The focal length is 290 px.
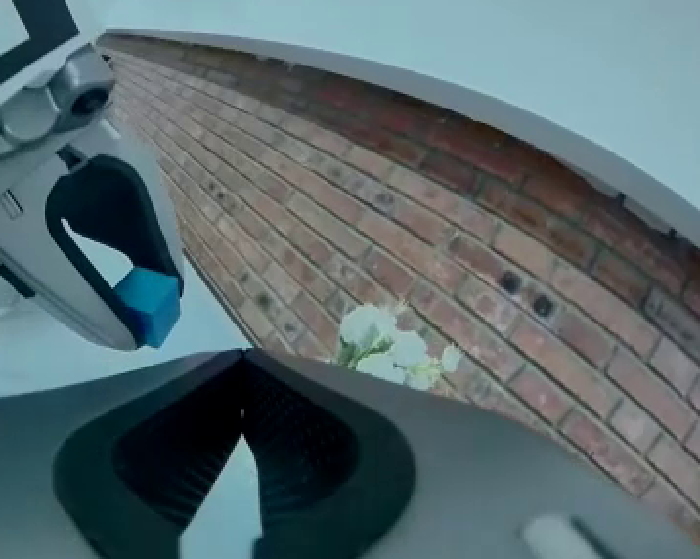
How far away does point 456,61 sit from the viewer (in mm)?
465

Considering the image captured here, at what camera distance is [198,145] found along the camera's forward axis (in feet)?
2.910

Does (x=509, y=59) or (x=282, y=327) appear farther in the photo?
(x=282, y=327)

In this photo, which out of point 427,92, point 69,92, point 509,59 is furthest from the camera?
point 427,92

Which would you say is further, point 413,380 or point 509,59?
point 509,59

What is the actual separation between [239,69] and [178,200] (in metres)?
0.549

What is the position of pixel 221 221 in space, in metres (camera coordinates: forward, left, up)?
(0.810, 0.374, 0.164)

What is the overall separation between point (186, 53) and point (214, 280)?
116.3 centimetres

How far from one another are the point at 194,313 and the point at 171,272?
54.0 centimetres

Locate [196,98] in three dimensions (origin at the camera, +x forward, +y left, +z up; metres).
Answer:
(0.922, 0.584, 0.719)

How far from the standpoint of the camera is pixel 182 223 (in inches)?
34.33

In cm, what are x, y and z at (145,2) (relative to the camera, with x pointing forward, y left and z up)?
(108.2, 123.5, 182.1)

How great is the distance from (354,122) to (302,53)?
23.9 centimetres

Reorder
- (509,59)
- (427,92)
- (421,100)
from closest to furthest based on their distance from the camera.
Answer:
(509,59), (427,92), (421,100)

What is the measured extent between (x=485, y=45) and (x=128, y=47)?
8.114 ft

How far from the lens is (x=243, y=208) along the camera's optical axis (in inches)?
30.83

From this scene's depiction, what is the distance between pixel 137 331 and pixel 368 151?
0.646 m

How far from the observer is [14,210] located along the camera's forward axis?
0.210ft

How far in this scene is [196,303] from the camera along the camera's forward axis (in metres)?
0.662

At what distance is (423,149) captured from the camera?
0.621 meters

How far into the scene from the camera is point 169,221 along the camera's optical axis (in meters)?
0.148

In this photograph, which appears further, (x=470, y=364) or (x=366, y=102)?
(x=366, y=102)

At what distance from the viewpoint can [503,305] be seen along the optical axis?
56.0 centimetres
